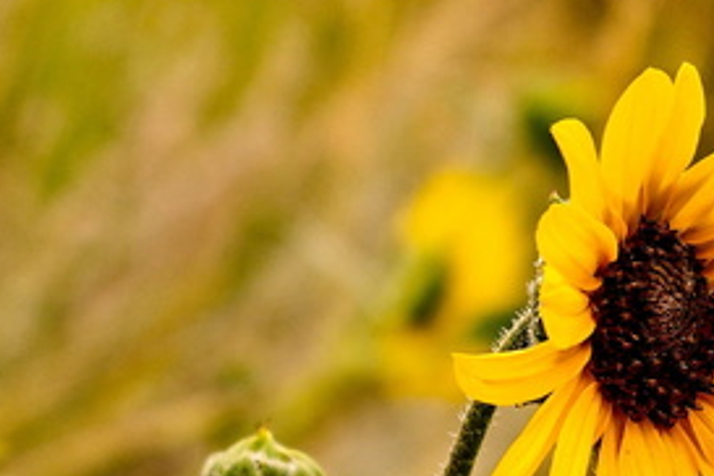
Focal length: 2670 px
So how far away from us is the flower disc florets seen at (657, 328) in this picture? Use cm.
39.2 centimetres, roughly.
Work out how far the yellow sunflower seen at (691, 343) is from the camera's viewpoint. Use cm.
The yellow sunflower seen at (691, 343) sits about 39.1 centimetres away.
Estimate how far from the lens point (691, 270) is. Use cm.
Depth: 40.2 centimetres.
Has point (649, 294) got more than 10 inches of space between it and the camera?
yes
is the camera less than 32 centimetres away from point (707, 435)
no
